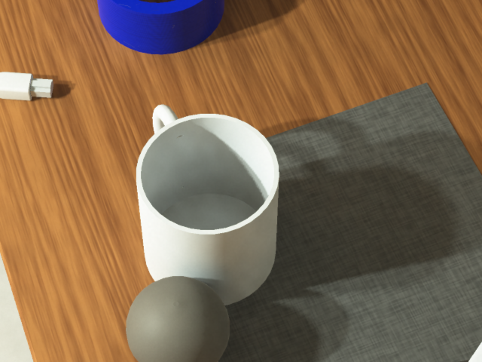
[INFO] nearer the camera, the ball at 178,322 or the plug at 23,86: the ball
[INFO] nearer the camera, the point at 271,81 or the point at 262,237: the point at 262,237
[INFO] viewer distance to the point at 354,152: 41.1 in
[INFO] real distance the mug at 208,194 to the ball at 178,322: 5.7 in
